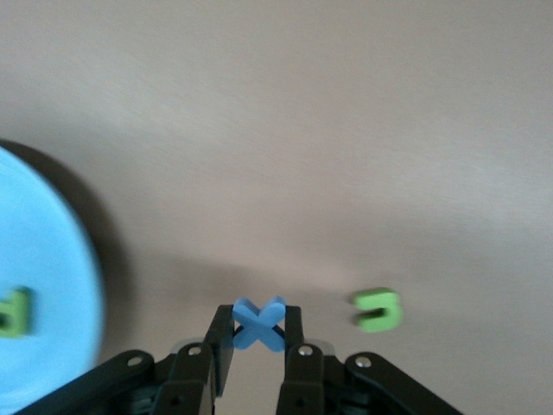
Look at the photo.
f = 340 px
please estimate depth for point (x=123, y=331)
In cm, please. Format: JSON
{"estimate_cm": 21.7}
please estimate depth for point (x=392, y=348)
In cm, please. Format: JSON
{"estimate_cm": 21.2}
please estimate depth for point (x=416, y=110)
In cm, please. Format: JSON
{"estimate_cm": 19.3}
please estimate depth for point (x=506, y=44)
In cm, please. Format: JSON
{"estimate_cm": 18.7}
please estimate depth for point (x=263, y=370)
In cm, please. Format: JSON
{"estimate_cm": 21.7}
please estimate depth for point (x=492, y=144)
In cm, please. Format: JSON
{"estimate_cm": 19.4}
